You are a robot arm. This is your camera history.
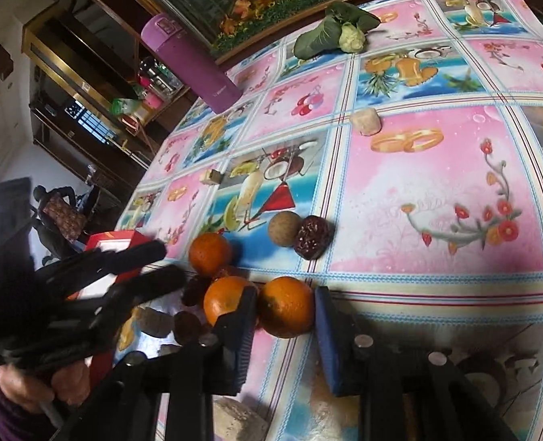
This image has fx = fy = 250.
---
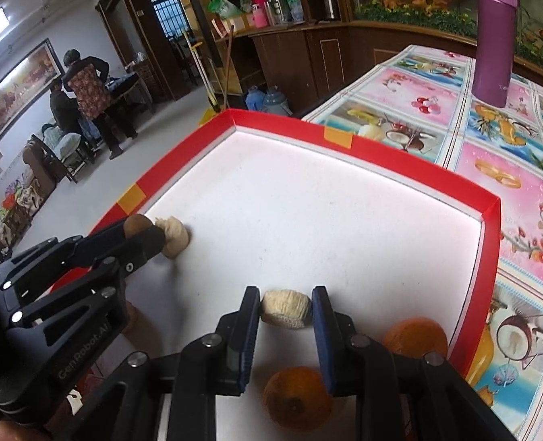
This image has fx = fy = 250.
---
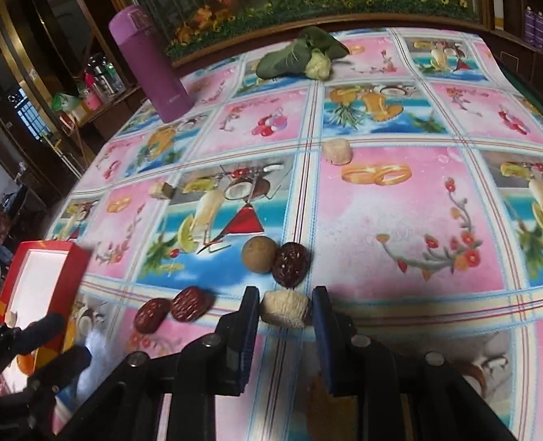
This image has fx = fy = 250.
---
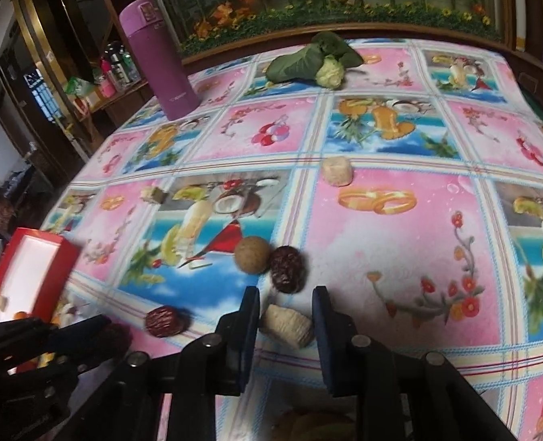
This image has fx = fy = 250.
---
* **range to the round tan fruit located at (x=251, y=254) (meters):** 0.14
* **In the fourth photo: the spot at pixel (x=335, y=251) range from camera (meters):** 0.14
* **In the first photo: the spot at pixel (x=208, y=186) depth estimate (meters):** 0.28
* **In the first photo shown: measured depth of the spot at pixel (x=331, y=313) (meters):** 0.09
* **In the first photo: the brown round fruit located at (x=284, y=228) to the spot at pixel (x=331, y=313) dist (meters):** 0.07
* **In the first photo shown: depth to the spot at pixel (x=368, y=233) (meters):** 0.13
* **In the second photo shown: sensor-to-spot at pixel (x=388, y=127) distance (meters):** 0.23
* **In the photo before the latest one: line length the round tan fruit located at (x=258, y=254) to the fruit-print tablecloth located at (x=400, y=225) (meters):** 0.09
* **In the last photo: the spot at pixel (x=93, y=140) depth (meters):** 1.68
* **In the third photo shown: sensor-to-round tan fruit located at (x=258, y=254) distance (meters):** 0.14
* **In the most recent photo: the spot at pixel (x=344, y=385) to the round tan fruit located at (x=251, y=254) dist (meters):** 0.09
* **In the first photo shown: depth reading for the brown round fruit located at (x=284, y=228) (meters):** 0.15
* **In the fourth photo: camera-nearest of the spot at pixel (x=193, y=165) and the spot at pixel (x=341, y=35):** spot at pixel (x=193, y=165)
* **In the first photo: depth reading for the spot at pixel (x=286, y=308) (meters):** 0.11
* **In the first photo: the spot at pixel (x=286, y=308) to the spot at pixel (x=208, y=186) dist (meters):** 0.21
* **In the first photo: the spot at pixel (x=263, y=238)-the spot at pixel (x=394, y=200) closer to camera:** spot at pixel (x=394, y=200)
